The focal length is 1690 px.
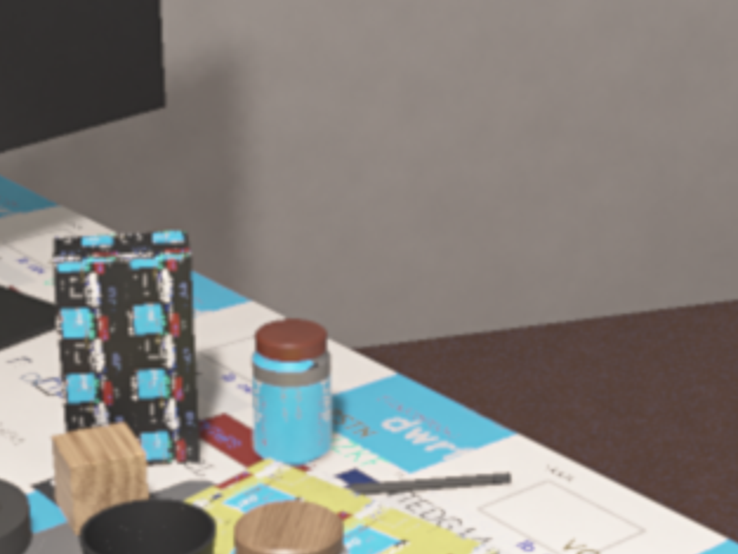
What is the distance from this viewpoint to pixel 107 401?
1260mm

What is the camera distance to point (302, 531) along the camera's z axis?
0.907 m

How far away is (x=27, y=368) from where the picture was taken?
1457 mm

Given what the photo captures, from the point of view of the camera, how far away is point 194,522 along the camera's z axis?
1051mm

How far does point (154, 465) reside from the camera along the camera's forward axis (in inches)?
50.54

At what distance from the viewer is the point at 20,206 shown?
6.149ft

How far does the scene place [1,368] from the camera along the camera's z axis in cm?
145.7
